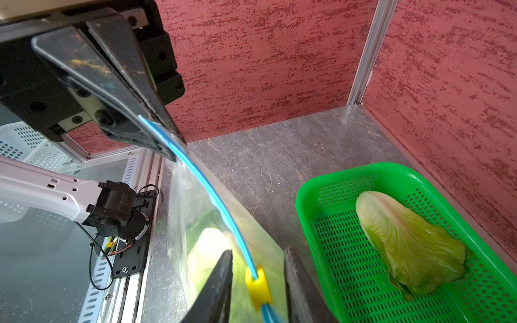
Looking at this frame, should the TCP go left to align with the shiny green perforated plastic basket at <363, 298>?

nope

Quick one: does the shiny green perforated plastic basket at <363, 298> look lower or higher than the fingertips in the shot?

lower

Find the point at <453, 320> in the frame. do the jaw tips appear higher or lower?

higher

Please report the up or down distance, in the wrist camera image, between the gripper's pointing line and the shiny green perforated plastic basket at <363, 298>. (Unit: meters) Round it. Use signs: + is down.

0.28

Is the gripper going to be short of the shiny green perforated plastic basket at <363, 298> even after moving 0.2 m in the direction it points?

nope

